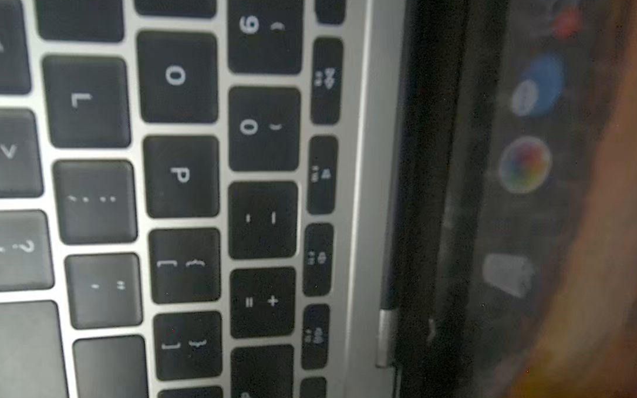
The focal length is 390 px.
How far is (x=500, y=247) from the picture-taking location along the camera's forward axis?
0.307 feet

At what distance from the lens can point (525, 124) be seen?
94mm

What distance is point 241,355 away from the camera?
9.1cm

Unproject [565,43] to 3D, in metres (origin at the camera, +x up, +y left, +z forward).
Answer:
(0.027, -0.046, 0.091)

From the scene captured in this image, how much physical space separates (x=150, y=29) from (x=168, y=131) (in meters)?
0.018

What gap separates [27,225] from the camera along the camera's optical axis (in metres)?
0.071

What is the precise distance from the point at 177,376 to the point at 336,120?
6.7 centimetres

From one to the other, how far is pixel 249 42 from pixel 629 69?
0.220 ft

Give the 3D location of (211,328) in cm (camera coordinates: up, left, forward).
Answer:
(-2.9, 2.6, 8.8)

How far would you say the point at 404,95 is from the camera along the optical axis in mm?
98

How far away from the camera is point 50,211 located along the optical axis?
72mm

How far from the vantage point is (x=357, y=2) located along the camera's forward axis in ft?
0.304

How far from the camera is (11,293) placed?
7.1 centimetres

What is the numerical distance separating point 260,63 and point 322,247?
0.132 ft

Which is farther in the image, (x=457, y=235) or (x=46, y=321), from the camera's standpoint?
(x=457, y=235)

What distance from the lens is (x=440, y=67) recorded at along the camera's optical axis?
0.100 meters

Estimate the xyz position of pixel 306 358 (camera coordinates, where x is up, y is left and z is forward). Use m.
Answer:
(-0.038, 0.003, 0.098)

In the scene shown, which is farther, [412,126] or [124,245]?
[412,126]

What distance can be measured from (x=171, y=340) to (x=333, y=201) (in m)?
0.049

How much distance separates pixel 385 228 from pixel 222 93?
0.049 m

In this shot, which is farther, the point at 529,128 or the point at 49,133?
the point at 529,128
